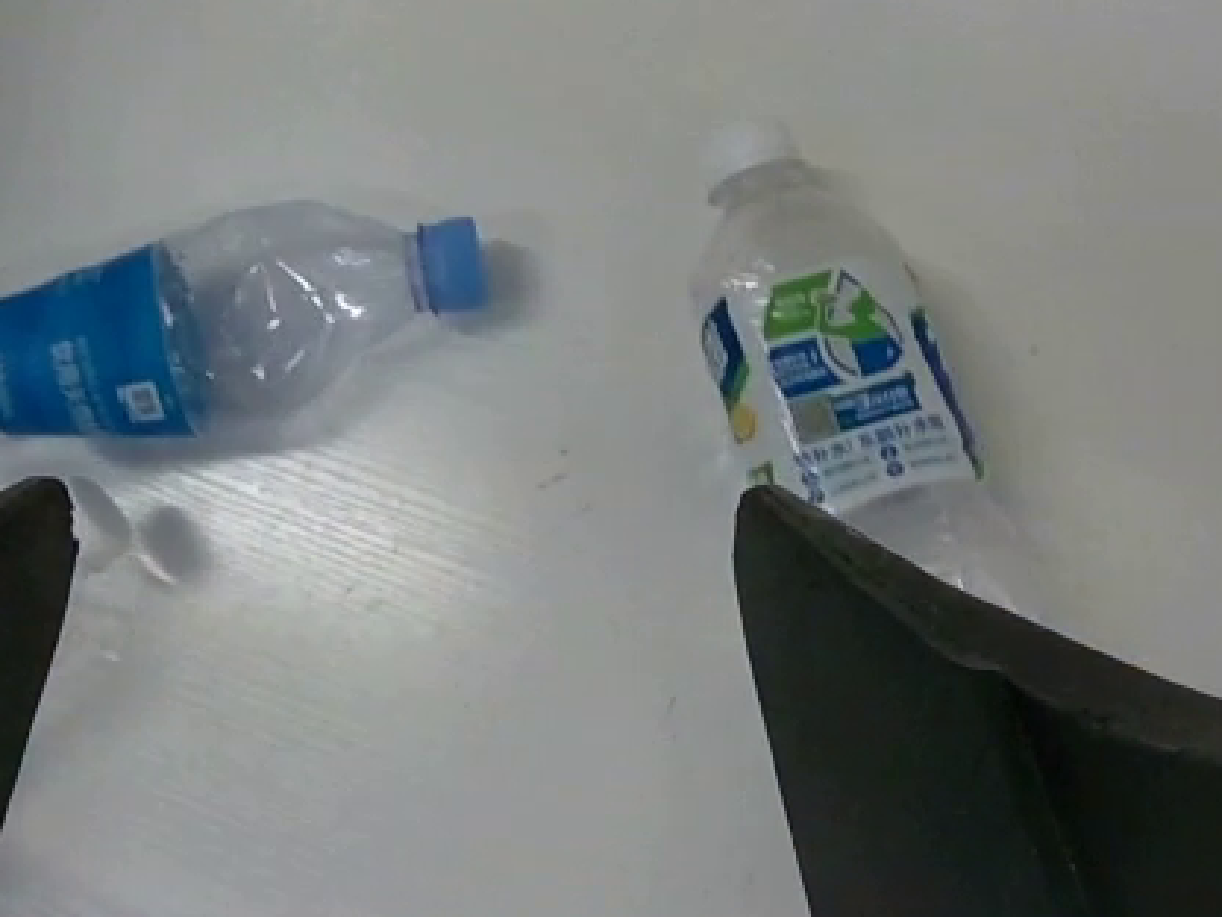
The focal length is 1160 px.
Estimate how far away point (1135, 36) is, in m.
0.39
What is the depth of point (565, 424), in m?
0.40
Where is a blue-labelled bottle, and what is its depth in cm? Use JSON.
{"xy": [212, 330], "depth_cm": 39.6}
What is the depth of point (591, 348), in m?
0.41
